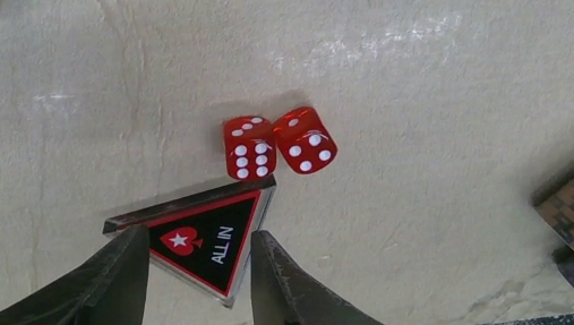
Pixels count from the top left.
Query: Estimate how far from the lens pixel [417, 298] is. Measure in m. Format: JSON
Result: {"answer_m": 0.251}
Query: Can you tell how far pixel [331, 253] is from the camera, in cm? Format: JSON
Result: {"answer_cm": 22.5}
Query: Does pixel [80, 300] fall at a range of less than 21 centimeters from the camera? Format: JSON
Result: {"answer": true}
